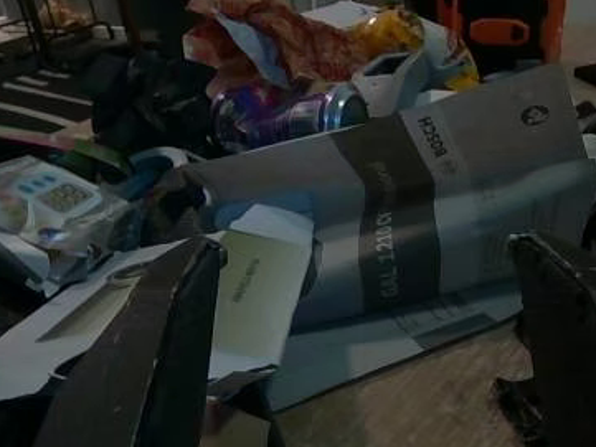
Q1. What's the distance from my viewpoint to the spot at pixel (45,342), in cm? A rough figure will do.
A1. That's 22 centimetres.

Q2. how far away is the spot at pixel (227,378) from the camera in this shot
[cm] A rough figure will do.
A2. About 19 centimetres from the camera.

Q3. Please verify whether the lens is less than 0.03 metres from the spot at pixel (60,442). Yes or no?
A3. No

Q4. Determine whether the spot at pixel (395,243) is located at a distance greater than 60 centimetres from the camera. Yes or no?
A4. No

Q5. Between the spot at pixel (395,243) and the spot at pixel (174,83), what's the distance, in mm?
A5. Best guess: 244 millimetres.

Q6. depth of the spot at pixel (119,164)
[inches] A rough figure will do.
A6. Roughly 15 inches from the viewpoint.

